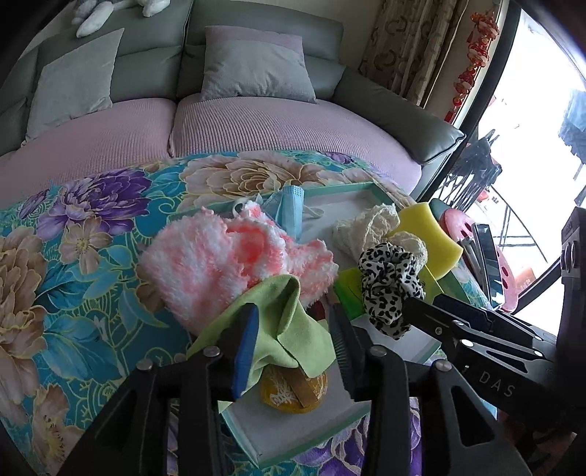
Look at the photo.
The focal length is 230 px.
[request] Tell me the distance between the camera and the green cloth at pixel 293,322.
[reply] about 14.4 centimeters
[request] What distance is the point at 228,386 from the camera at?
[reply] about 6.3 centimeters
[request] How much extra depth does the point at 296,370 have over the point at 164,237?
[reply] about 3.1 centimeters
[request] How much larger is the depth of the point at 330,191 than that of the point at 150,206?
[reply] about 5.4 centimeters
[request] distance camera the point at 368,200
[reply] about 33.0 centimeters
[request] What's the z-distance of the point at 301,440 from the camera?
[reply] about 13.0 centimeters
